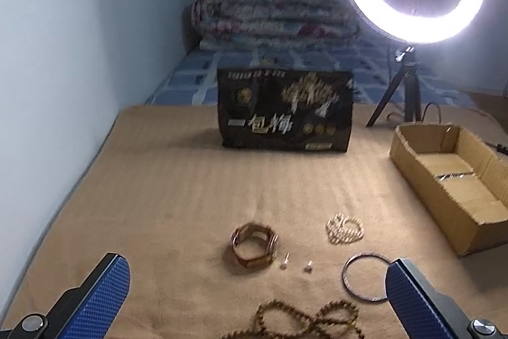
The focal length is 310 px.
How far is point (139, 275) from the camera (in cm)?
33.9
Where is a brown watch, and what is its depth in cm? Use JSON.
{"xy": [251, 230], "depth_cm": 38.9}
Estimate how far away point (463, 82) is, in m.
1.743
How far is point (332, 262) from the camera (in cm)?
35.3
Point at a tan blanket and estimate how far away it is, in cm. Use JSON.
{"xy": [162, 199], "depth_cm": 45.2}
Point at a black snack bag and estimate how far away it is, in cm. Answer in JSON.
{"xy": [266, 107], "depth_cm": 52.9}
